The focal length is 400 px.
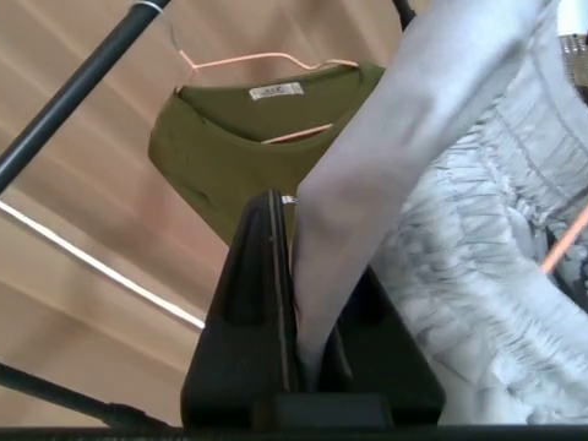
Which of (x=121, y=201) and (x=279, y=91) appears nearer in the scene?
(x=279, y=91)

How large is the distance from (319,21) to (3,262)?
765 mm

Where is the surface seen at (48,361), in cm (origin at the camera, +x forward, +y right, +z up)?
(68.3, -45.1, -26.1)

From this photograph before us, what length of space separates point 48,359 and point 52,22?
573 mm

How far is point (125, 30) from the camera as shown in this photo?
38.3 centimetres

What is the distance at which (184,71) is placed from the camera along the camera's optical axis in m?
0.699

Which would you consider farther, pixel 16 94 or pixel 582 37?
pixel 582 37

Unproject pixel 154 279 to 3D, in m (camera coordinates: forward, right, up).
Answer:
(0.782, -0.283, -0.120)

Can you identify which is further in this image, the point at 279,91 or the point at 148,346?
the point at 148,346

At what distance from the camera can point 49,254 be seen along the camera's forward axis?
2.094ft

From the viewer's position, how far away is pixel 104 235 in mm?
691

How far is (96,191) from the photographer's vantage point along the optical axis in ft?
2.169

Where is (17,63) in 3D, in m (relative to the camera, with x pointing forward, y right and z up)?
(0.538, -0.403, 0.231)

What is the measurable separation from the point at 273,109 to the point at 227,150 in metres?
0.097

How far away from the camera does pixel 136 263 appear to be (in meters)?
0.747

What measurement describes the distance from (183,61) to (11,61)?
26.9 cm

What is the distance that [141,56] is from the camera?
645 mm

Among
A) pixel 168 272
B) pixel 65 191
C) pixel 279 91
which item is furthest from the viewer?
pixel 168 272

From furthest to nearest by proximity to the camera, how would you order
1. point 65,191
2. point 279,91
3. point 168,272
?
point 168,272 → point 65,191 → point 279,91

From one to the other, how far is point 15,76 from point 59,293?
1.196ft

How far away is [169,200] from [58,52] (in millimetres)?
311

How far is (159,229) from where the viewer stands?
76.0 cm

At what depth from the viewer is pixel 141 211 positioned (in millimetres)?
725
